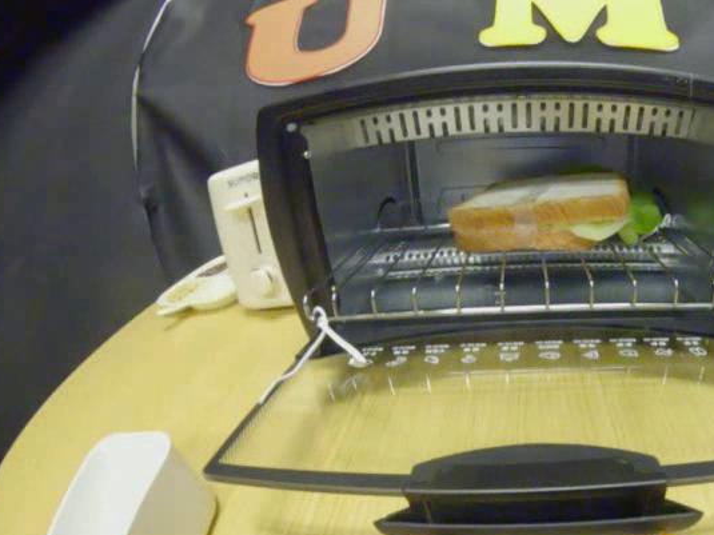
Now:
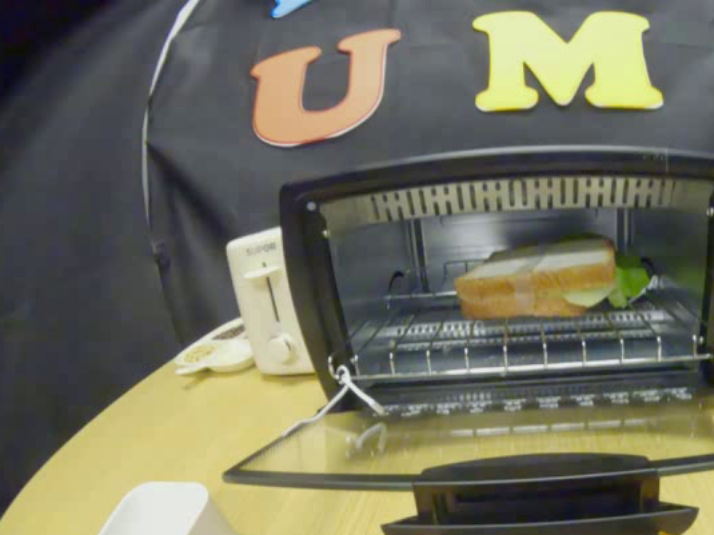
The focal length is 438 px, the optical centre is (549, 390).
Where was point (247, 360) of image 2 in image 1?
[229, 296]
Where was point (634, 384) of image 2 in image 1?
[644, 329]
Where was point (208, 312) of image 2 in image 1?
[197, 254]
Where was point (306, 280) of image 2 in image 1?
[286, 208]
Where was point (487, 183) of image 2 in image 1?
[488, 103]
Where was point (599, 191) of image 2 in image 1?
[611, 116]
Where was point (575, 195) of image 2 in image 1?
[585, 119]
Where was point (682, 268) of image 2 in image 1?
[699, 206]
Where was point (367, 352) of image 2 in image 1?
[352, 283]
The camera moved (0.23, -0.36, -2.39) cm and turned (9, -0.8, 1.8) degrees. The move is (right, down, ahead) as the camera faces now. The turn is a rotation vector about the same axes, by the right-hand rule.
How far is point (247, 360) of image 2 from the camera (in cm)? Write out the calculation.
Same point in image 1: (229, 296)
Lens distortion: too large to triangulate
Depth by eye ≈ 41.7 cm
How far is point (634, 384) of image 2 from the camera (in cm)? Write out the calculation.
Same point in image 1: (644, 329)
Lens distortion: too large to triangulate
Depth by eye ≈ 28.2 cm
